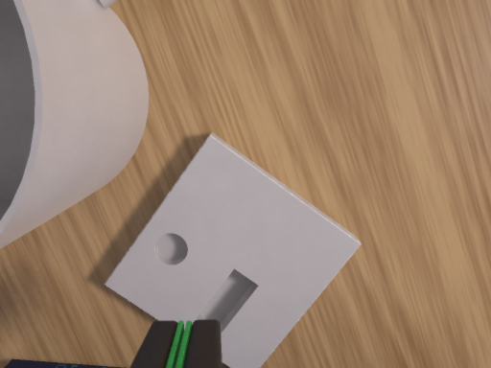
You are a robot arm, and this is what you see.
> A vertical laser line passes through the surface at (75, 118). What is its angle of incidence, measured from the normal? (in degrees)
about 90°
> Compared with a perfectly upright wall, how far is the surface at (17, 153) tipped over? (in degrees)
about 90°
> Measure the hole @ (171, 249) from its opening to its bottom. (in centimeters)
about 0.6 centimetres
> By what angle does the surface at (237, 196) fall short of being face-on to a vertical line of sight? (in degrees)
about 0°
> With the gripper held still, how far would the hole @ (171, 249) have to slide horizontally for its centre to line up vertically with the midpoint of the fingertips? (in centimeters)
about 1.8 centimetres
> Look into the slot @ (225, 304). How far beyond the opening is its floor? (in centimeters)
about 0.9 centimetres
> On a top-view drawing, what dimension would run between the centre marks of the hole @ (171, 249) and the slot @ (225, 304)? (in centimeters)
about 3.2 centimetres
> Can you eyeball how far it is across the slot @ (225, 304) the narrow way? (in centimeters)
about 1.2 centimetres
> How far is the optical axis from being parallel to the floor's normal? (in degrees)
about 11°
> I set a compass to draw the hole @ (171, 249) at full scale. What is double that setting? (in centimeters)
about 1.3 centimetres
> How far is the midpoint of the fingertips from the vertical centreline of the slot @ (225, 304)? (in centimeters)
about 1.8 centimetres
